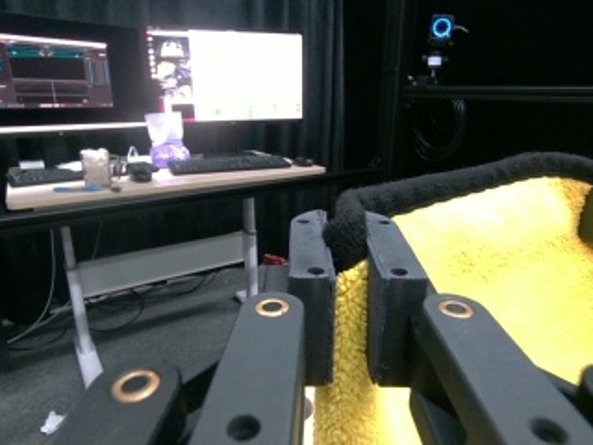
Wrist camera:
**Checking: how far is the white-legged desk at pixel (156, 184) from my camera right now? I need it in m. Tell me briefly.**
Roughly 1.22m.

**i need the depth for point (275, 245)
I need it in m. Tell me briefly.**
About 2.48m.

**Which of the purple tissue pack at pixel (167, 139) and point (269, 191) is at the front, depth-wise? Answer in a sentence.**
Point (269, 191) is nearer.

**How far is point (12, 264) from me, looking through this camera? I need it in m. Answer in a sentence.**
The camera is 1.68m from point (12, 264).

